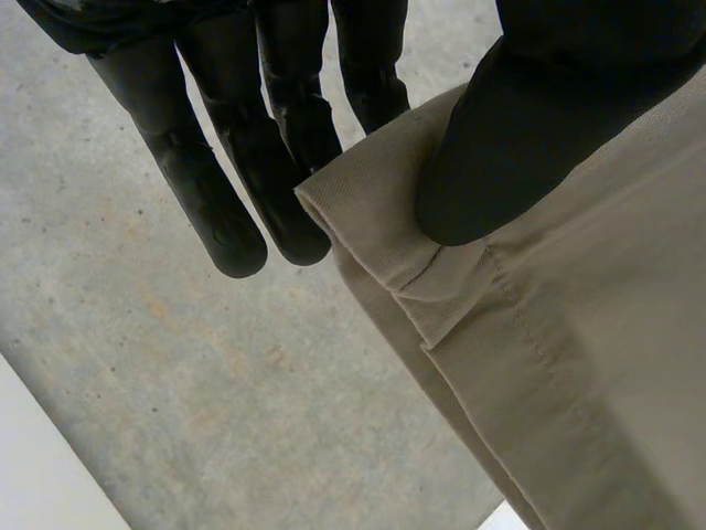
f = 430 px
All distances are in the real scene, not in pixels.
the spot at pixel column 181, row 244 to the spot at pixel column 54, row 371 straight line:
0.275 meters
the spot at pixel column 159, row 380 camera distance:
0.678 meters
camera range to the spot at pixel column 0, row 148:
0.732 meters
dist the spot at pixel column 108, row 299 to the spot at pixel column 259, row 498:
0.395 meters
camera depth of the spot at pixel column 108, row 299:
0.697 meters
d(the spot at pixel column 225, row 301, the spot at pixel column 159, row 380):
0.158 meters
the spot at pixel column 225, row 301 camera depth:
0.708 meters
